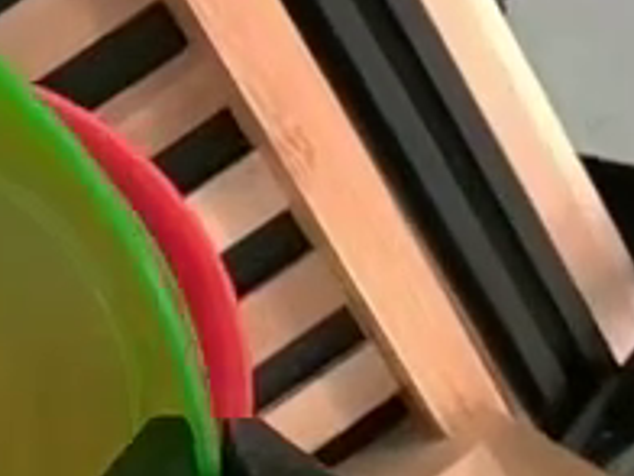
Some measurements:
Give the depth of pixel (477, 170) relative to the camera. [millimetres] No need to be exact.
Around 252 mm
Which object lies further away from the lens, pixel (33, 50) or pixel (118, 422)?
Pixel (33, 50)
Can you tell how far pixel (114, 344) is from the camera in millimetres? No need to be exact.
Around 127 mm
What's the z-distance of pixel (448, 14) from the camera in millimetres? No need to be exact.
Around 248 mm
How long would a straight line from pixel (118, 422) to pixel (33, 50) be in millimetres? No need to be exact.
Around 112 mm
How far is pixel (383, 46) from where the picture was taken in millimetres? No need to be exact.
Around 240 mm
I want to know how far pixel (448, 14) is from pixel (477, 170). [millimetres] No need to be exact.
Around 35 mm
